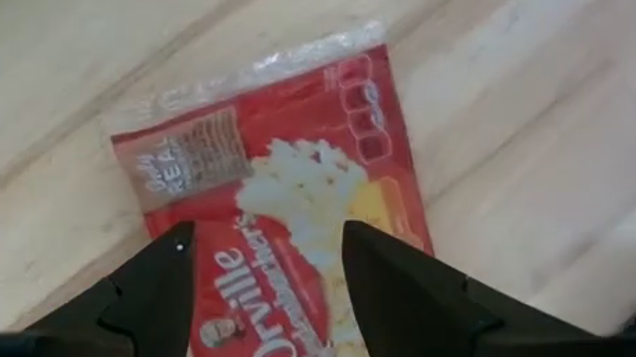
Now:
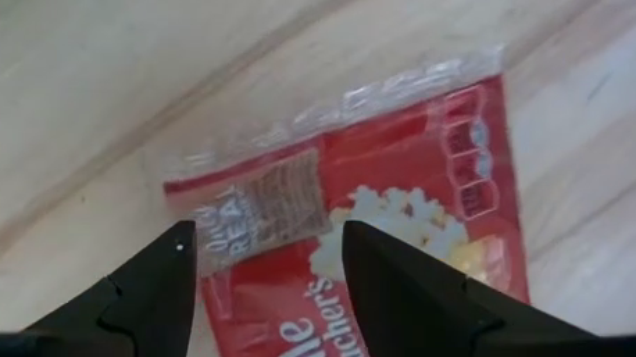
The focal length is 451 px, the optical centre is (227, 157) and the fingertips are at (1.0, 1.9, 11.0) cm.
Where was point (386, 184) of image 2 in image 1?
[296, 135]
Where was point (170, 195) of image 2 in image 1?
[116, 146]
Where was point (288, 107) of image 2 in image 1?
[214, 76]
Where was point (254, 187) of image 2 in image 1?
[186, 139]
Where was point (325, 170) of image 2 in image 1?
[244, 124]
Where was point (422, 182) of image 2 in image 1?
[326, 134]
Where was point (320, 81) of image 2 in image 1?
[238, 54]
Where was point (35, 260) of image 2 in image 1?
[13, 210]
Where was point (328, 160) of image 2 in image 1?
[245, 116]
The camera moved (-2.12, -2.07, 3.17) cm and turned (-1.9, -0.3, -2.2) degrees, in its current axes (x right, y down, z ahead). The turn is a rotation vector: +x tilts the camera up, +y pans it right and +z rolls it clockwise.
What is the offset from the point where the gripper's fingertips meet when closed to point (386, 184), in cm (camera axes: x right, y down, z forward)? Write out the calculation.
Same point in image 1: (296, 135)
Lens distortion: small
Corrected for the turn = (296, 135) rotated by (1.9, 0.3, 2.2) degrees = (300, 123)
Parallax in x = 300 - 386 = -86 px
Pixels from centre = 300 - 227 = 73 px
Depth = (focal length * move right - pixels from centre * move ahead) / parallax = (451 * (-2.12) - 73 * 3.17) / (-86) = (-956.12 - 231.41) / (-86) = -1187.53 / (-86) = 13.8 cm
Right of the camera = (x - centre x) * depth / focal length = (386 - 227) * 13.8 / 451 = 4.9 cm
Down from the camera = (y - centre y) * depth / focal length = (184 - 157) * 13.8 / 451 = 0.8 cm
Offset = (right, down, depth) - fingertips = (4.9, 0.8, 13.8) - (1.0, 1.9, 11.0) = (3.9, -1.1, 2.8) cm
Would the fingertips close on that exact spot? no
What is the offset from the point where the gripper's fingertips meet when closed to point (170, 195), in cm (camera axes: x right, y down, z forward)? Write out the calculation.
Same point in image 1: (116, 146)
Lens distortion: small
Corrected for the turn = (116, 146) rotated by (1.9, 0.3, 2.2) degrees = (119, 127)
Parallax in y = 127 - 195 = -68 px
Pixels from centre = 127 - 157 = -30 px
Depth = (focal length * move down - pixels from centre * move ahead) / parallax = (451 * (-2.07) - (-30) * 3.17) / (-68) = (-933.57 - (-95.1)) / (-68) = -838.47 / (-68) = 12.3 cm
Right of the camera = (x - centre x) * depth / focal length = (170 - 227) * 12.3 / 451 = -1.6 cm
Down from the camera = (y - centre y) * depth / focal length = (195 - 157) * 12.3 / 451 = 1.0 cm
Offset = (right, down, depth) - fingertips = (-1.6, 1.0, 12.3) - (1.0, 1.9, 11.0) = (-2.6, -0.9, 1.3) cm
Would the fingertips close on that exact spot? no
